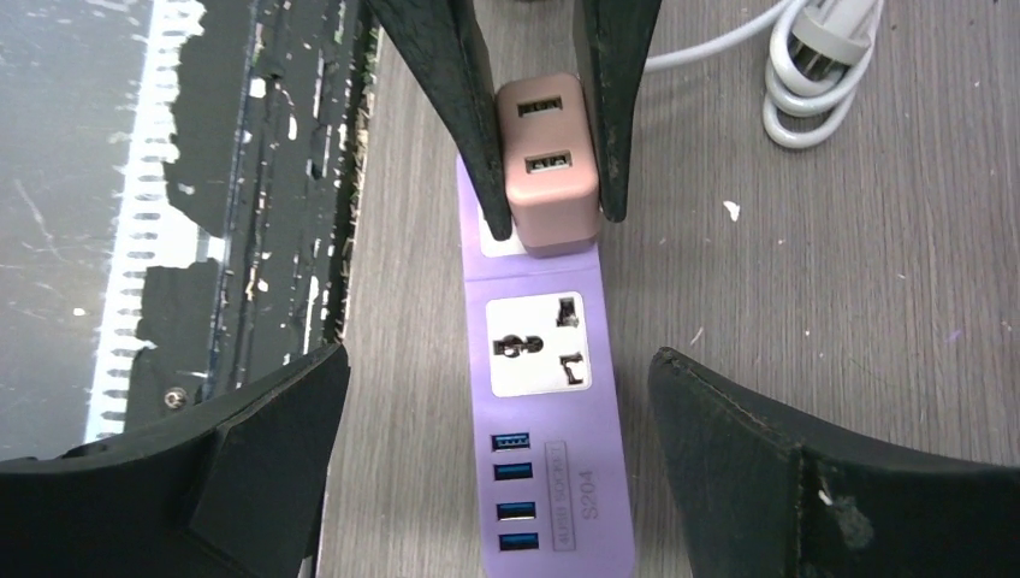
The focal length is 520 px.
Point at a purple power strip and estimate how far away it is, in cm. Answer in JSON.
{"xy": [553, 511], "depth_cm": 16.5}
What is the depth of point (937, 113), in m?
0.25
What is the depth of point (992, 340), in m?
0.23
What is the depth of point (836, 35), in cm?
21.5
